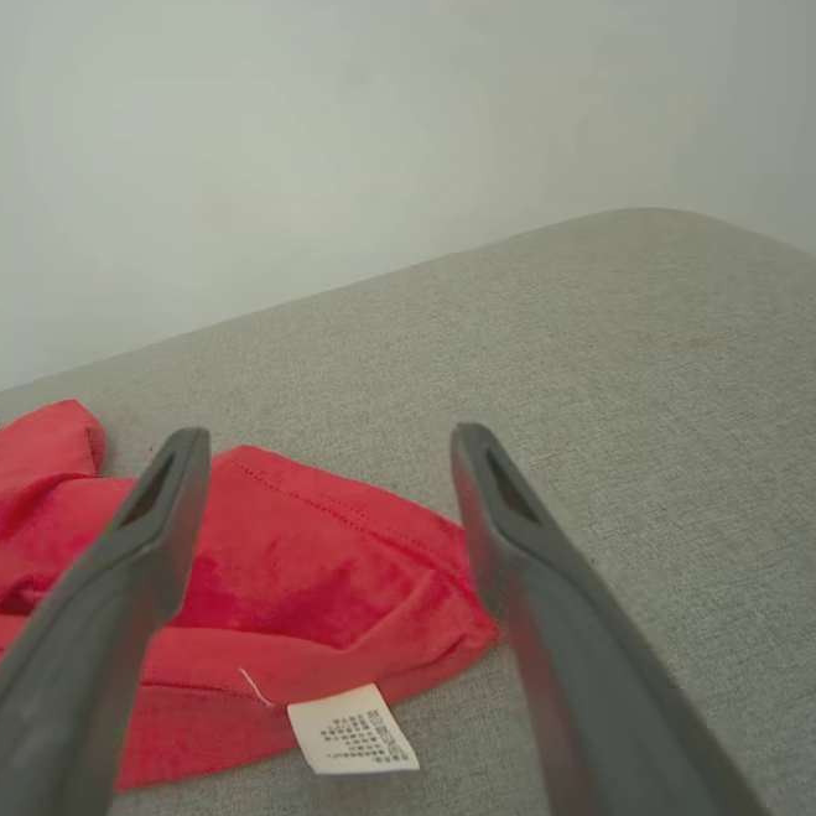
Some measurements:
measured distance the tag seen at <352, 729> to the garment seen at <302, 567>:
5cm
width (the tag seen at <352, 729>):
3cm
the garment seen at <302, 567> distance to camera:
21cm
